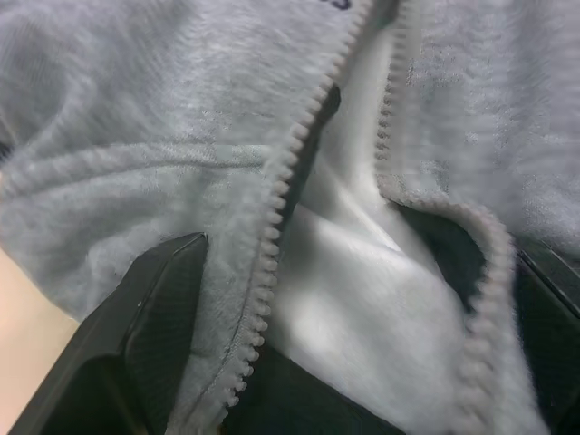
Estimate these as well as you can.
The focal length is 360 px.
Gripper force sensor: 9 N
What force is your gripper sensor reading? 9 N
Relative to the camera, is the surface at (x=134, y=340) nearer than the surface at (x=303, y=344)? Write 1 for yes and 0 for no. 1
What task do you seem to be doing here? Handling a garment's zipper
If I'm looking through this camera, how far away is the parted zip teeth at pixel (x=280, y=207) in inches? 3.5 inches from the camera.
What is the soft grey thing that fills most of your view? It looks like a grey fabric garment, such as a zip-up jacket or hoodie.
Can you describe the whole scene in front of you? A grey fabric garment lies close to the camera with its zip open, showing a paler lining or layer between the two rows of teeth. Dark gripper fingers reach in from the lower left and the right, and a bit of pale beige surface shows at the lower left. The picture is somewhat blurry.
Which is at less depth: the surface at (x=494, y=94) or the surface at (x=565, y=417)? The surface at (x=565, y=417).
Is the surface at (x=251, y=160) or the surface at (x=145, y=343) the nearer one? It looks like the surface at (x=145, y=343) is nearer.
